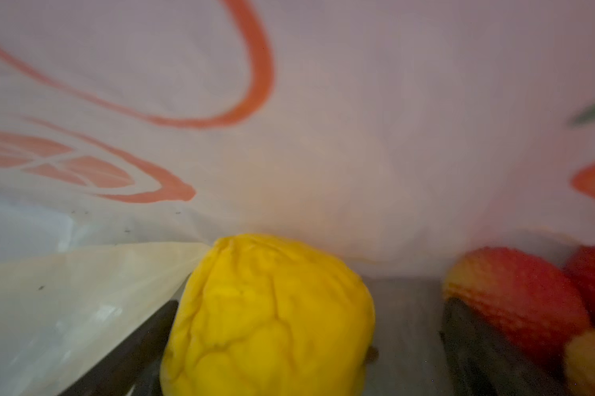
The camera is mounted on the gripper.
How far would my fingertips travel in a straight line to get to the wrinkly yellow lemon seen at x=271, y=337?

Roughly 29 millimeters.

